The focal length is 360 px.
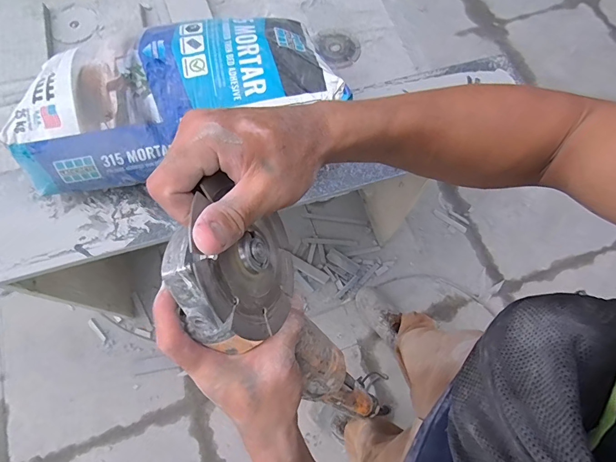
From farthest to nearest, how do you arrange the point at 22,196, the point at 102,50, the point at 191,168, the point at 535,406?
the point at 22,196, the point at 102,50, the point at 535,406, the point at 191,168

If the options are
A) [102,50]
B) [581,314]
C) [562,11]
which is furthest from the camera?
[562,11]

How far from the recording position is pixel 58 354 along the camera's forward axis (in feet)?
3.953

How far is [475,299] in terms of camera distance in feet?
4.419

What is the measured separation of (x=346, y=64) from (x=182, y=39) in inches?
13.54

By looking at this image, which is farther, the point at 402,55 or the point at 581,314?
the point at 402,55

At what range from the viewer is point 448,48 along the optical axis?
1.778m

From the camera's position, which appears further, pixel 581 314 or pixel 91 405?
pixel 91 405

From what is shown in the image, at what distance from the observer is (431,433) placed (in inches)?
19.51

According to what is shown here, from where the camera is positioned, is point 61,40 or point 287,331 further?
point 61,40

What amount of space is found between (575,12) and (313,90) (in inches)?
79.19

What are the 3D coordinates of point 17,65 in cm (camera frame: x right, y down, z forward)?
(-59.3, -33.7, 74.3)

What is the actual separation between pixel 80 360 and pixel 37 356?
145mm

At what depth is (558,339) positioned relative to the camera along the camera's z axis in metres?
0.277

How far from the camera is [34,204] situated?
628mm

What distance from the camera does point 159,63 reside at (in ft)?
1.853

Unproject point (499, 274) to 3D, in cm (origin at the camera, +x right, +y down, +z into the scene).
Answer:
(72.3, 16.3, 137.6)

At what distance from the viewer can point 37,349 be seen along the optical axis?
3.957ft

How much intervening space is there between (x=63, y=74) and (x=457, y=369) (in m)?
0.767

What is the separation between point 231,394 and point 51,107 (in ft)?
1.676

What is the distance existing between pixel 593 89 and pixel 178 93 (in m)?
2.025

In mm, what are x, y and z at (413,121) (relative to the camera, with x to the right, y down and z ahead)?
(74, -76, 253)

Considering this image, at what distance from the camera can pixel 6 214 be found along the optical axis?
0.622 m
